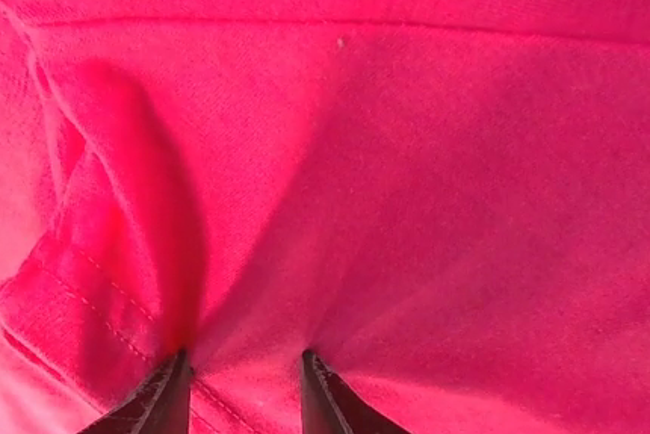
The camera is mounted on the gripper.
pointing line of jaws within 4.6 centimetres of the red cloth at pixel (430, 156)
=> No
Tell me the distance from the viewpoint to the red cloth. Answer in a sentence.
=> The camera sees the red cloth at a depth of 11.1 centimetres.
